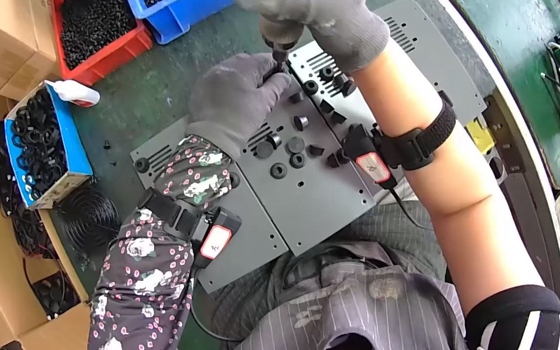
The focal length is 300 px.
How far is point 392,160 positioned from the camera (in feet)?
0.900

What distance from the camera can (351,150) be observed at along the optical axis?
0.949ft

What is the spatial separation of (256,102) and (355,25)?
0.145 meters

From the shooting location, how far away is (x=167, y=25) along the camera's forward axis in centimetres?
33.6

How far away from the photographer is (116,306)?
0.230 meters

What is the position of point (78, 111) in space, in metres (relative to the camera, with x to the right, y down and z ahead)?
(-0.290, -0.089, 0.359)

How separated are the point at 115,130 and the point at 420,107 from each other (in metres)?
0.367

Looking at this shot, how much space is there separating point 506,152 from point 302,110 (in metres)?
0.394

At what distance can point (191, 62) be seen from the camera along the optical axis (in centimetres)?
36.7

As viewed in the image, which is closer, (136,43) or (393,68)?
(393,68)

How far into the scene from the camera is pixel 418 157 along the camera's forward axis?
24.7cm

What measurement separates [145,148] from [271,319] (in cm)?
25.3

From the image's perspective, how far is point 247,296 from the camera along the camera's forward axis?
0.467 meters

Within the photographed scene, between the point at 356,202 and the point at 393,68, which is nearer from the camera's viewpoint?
the point at 393,68

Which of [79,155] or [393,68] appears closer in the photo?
[393,68]

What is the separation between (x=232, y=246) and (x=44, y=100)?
1.142 feet

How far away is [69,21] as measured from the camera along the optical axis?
32.6 centimetres

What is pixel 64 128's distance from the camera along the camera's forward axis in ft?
1.048

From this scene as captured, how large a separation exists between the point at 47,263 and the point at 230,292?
51.2 centimetres

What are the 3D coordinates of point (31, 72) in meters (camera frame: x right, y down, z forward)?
(-0.346, -0.139, 0.297)

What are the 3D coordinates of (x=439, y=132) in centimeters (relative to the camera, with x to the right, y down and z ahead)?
(13.9, -3.5, 23.4)
